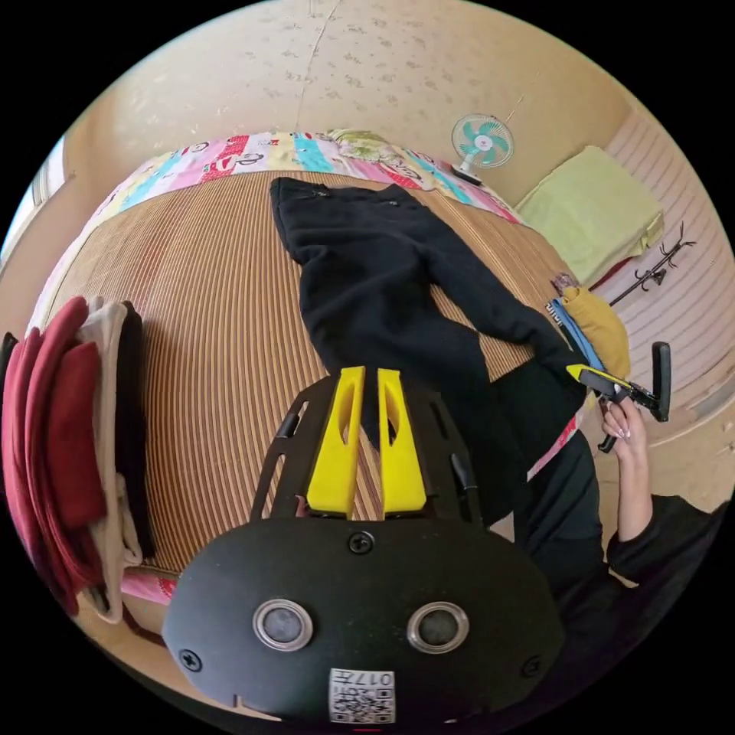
Operator: Point to any black pants, then give the depth in cm.
Robot: (367,268), 31 cm
Operator: Distance, the striped bed mat at (214,305) to pixel (276,191)?
Robot: roughly 35 cm
